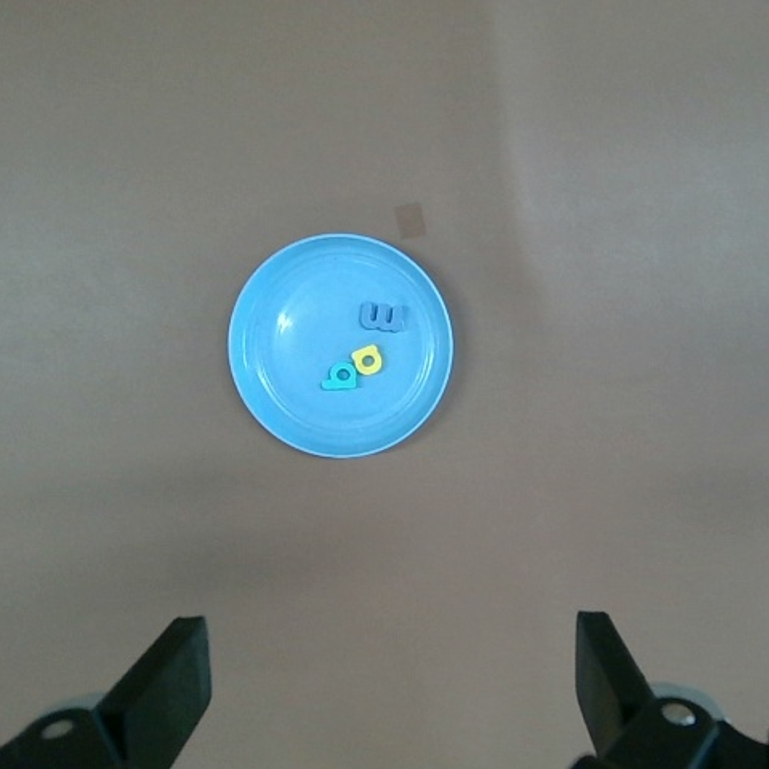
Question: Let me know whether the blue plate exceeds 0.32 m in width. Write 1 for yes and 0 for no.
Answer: 0

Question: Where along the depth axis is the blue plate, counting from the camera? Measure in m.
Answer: 0.567

